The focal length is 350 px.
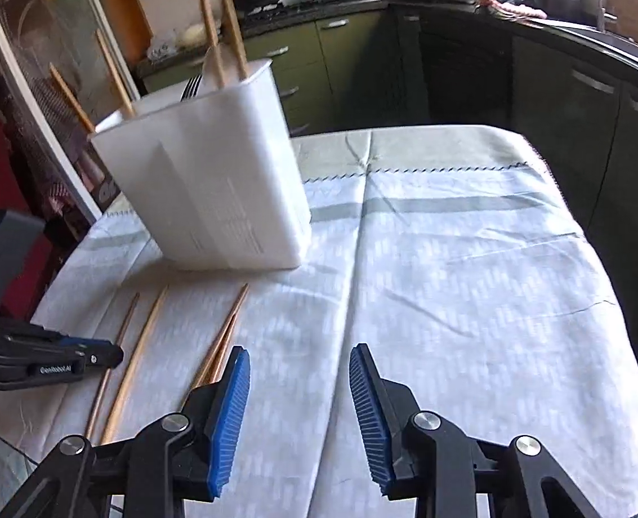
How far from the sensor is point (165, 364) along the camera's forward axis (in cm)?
24.0

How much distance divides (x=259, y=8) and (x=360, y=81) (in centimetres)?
66.0

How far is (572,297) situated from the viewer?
0.672ft

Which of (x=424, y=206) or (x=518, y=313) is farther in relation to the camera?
(x=424, y=206)

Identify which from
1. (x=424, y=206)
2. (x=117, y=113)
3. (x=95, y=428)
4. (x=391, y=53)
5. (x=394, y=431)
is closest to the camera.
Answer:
(x=394, y=431)

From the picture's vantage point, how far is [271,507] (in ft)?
0.511

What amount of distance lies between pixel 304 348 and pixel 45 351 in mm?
169

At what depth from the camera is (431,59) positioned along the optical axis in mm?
1224

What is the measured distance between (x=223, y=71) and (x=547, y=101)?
899mm

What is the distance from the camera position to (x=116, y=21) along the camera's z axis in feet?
3.811

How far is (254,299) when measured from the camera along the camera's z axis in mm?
269

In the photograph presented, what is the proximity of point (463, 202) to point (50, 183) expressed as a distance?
1.328 m

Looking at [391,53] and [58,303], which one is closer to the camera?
[58,303]

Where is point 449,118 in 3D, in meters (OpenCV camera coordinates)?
(0.558, -0.597, 1.319)

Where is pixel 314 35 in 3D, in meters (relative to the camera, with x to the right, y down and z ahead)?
(-0.003, -1.054, 1.389)

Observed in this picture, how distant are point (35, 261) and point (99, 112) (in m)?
0.586

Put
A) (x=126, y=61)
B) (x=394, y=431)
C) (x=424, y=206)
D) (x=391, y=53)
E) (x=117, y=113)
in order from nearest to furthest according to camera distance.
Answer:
(x=394, y=431) < (x=117, y=113) < (x=424, y=206) < (x=126, y=61) < (x=391, y=53)

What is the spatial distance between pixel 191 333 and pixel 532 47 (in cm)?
99.0

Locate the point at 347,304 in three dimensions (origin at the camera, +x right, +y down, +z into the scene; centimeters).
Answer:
(2.1, 3.2, 24.8)

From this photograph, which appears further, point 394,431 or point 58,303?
point 58,303

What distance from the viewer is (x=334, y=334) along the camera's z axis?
232 millimetres

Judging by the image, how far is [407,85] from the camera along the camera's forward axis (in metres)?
1.596

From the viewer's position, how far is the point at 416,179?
33.8 cm
